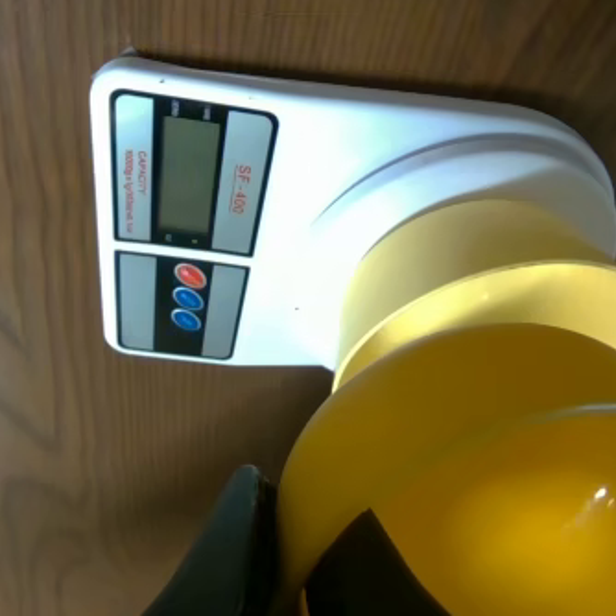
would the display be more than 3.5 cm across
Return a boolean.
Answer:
False
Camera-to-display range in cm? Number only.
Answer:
20.4
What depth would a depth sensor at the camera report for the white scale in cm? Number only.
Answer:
21.5
